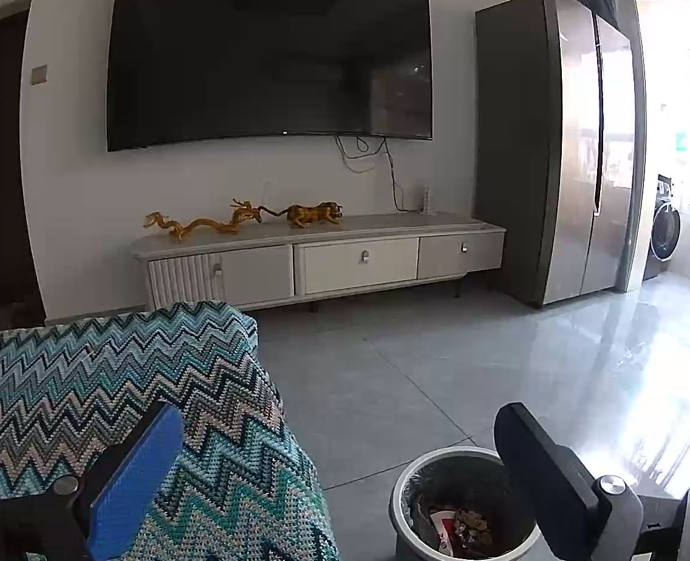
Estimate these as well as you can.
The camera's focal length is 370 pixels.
closer to viewer the surface at (262, 349) vs the surface at (328, 412)	the surface at (328, 412)
the surface at (571, 20) depth value	132 centimeters
depth reading for the surface at (157, 374)	44 centimeters
depth at the surface at (47, 318)	141 centimeters
